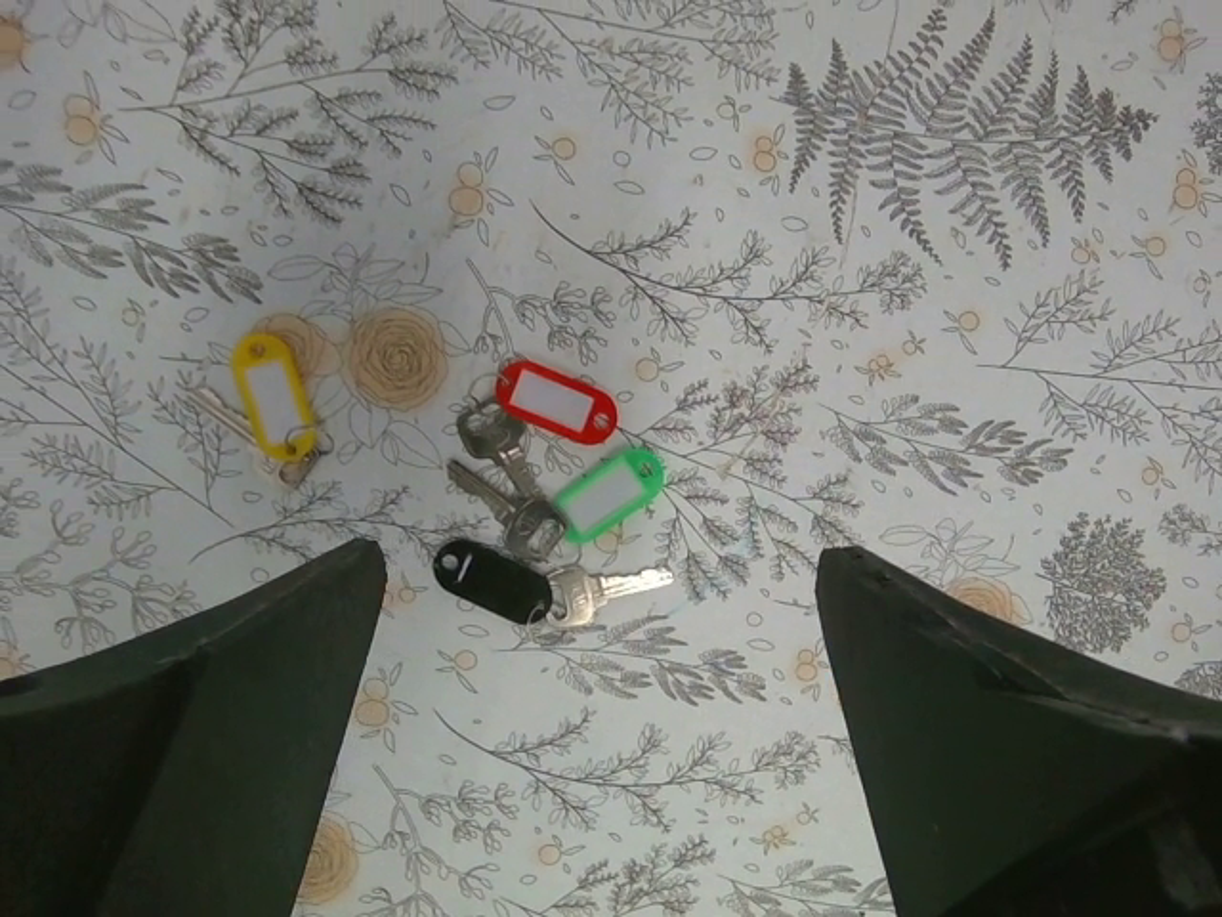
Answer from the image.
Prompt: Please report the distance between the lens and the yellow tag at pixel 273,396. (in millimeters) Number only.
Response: 275

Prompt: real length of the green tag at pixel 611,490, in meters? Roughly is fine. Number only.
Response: 0.04

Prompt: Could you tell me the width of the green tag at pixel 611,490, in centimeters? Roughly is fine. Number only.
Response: 2

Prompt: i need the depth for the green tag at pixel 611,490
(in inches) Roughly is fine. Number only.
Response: 11

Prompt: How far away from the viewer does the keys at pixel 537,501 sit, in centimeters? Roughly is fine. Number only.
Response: 29

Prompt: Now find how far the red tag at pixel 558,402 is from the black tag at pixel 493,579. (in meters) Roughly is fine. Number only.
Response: 0.07

